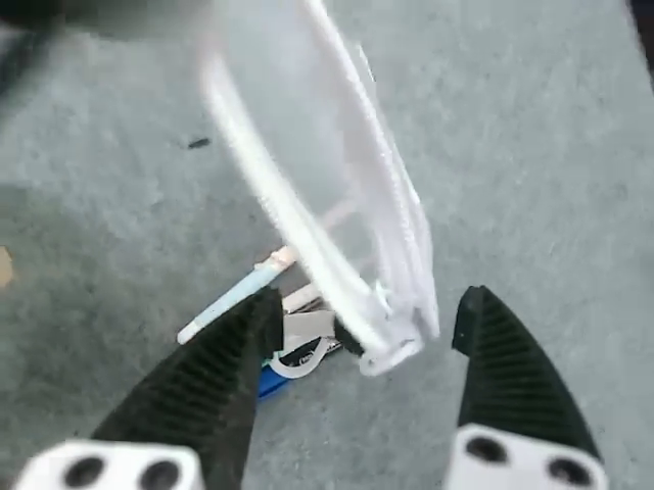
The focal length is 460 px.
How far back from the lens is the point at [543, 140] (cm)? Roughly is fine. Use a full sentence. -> The distance from the camera to the point at [543, 140] is 37 cm.
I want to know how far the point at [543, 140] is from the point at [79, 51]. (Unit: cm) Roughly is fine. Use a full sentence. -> The distance of the point at [543, 140] from the point at [79, 51] is about 33 cm.
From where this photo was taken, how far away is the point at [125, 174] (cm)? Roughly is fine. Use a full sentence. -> From where the picture was taken, the point at [125, 174] is about 27 cm away.
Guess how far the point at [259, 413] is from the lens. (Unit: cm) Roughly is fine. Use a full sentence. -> Looking through the camera, the point at [259, 413] is about 29 cm away.
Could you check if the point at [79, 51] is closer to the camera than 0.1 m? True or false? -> false
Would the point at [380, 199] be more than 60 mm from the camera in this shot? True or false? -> true
